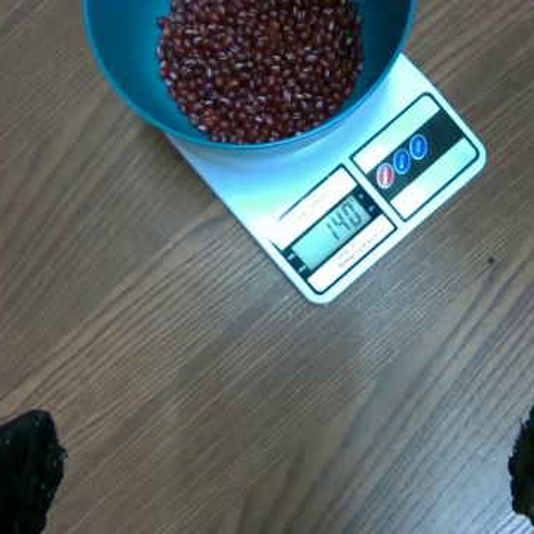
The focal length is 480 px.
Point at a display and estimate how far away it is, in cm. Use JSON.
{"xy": [344, 221], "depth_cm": 31.5}
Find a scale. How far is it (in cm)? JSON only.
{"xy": [328, 195], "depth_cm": 31.2}
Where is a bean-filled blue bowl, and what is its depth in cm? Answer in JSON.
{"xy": [123, 30], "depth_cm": 26.8}
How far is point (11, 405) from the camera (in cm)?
33.2
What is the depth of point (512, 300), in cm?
32.0
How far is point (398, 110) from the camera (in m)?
0.313
